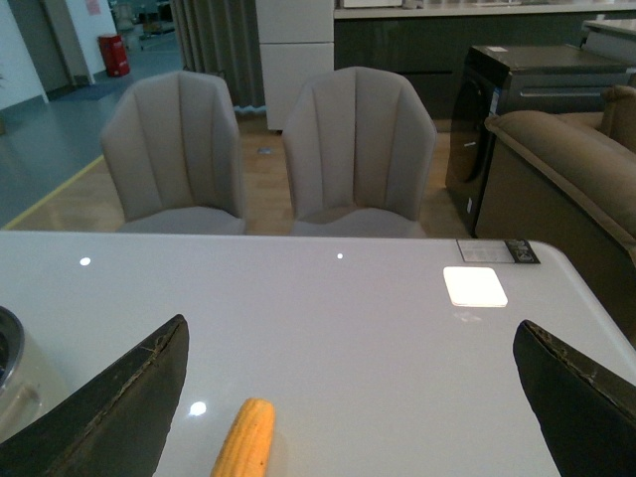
Question: How far sideways must you move the gripper to be aligned with the corn at x=243, y=456?
[A] right: 0.08 m
[B] left: 0.08 m
Answer: [B] left: 0.08 m

Question: Compute the up-down displacement of the corn at x=243, y=456 from the gripper's pointing axis in the end effector's frame.
[A] up: 0.28 m
[B] down: 0.28 m
Answer: [B] down: 0.28 m

